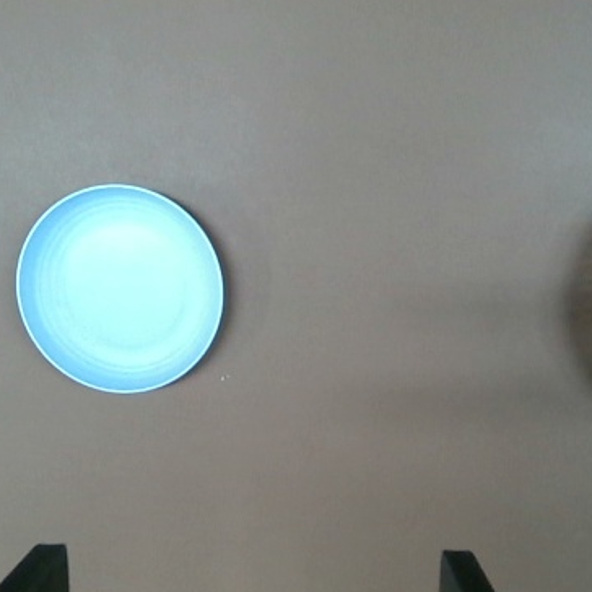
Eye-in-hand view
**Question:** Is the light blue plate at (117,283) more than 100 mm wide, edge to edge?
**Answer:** Yep

